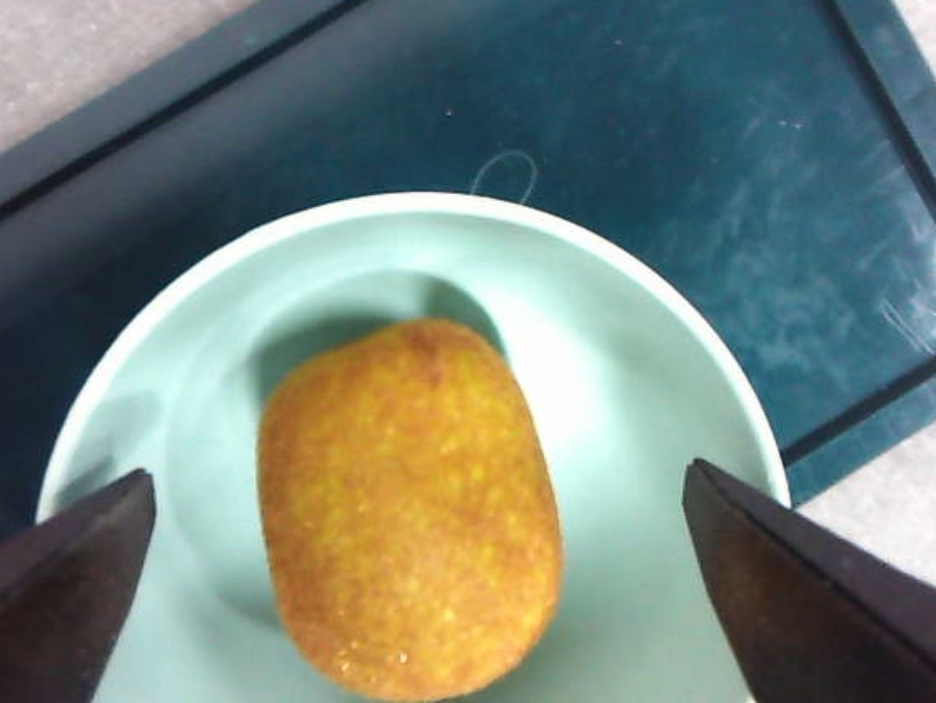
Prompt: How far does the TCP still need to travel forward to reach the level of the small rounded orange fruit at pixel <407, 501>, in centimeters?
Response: 0.5 cm

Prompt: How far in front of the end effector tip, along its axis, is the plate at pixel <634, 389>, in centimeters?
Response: 4.1 cm

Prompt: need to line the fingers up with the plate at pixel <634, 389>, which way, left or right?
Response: right

